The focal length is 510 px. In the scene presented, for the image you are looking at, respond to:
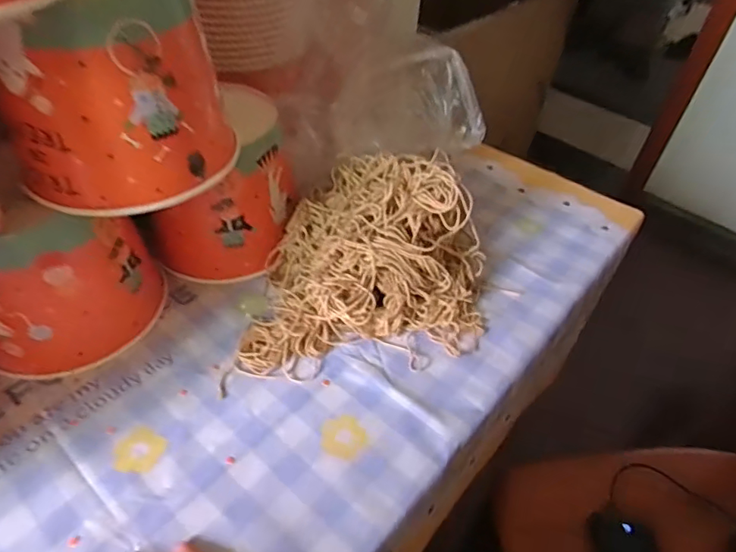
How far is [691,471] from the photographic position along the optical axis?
818mm

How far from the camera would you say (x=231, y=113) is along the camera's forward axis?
42.9cm

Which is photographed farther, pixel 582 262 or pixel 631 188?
pixel 631 188

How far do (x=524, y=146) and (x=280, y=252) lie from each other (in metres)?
1.358

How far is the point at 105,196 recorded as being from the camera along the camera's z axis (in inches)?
13.69

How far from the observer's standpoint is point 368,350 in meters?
0.446

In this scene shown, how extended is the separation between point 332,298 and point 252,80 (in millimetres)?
278

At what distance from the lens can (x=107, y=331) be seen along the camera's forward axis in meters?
0.421

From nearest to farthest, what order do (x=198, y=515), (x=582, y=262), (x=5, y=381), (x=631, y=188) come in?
(x=198, y=515)
(x=5, y=381)
(x=582, y=262)
(x=631, y=188)

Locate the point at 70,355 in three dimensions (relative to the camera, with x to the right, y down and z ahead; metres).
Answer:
(-0.240, 0.064, 0.411)

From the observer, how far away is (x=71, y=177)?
1.112 ft

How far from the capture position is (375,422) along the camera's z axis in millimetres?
396

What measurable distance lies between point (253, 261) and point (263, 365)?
115 millimetres

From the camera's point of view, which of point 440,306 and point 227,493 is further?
point 440,306

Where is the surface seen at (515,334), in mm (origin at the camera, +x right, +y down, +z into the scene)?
(135, 53, 465)

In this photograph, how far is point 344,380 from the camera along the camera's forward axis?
423 mm

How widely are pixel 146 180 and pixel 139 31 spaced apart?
0.094 m

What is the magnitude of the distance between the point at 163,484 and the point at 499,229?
1.368 ft

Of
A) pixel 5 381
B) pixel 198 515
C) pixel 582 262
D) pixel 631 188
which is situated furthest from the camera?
pixel 631 188

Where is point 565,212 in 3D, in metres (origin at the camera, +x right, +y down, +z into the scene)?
(0.236, -0.076, 0.609)

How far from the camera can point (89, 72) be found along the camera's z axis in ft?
0.984

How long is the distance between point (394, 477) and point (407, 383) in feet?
0.265

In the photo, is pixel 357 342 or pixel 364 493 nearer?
pixel 364 493
